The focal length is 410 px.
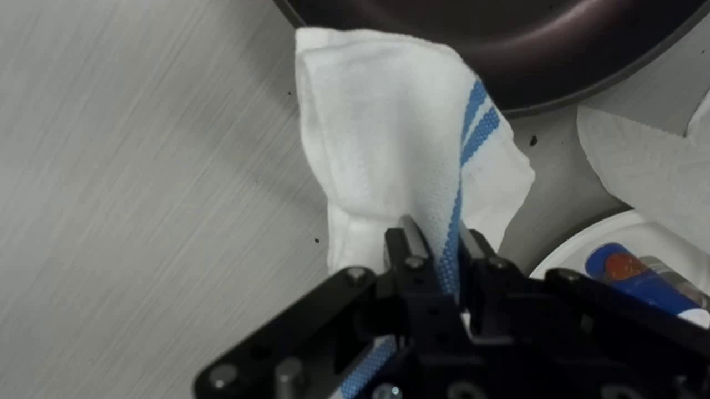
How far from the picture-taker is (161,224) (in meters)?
0.309

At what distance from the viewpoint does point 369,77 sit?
142 millimetres

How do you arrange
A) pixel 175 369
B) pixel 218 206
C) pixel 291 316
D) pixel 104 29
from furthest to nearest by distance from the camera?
1. pixel 175 369
2. pixel 218 206
3. pixel 104 29
4. pixel 291 316

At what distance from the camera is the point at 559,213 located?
1.188ft

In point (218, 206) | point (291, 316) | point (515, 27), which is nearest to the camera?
point (291, 316)

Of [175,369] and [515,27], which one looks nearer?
[515,27]

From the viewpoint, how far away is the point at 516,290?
0.112m

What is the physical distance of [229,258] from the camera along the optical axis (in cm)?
33.3

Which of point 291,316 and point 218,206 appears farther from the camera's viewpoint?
point 218,206

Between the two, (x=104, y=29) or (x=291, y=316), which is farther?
(x=104, y=29)

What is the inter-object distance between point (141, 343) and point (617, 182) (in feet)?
1.385

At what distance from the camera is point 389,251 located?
0.142 meters

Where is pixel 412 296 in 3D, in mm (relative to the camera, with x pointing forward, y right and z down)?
(105, 15, 25)

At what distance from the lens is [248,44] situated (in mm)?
259

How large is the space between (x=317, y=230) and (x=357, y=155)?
19.0 cm

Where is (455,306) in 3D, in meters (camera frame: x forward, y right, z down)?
(0.100, 0.025, 0.026)

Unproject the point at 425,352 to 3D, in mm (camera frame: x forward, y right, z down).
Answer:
(84, 15, 32)

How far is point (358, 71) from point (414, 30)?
0.142 meters

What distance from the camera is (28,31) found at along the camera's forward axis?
238 mm

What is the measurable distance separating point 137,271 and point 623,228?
42.6 centimetres

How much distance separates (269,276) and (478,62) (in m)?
0.234

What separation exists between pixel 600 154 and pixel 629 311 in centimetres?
25.0

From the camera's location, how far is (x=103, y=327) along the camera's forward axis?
34.5cm
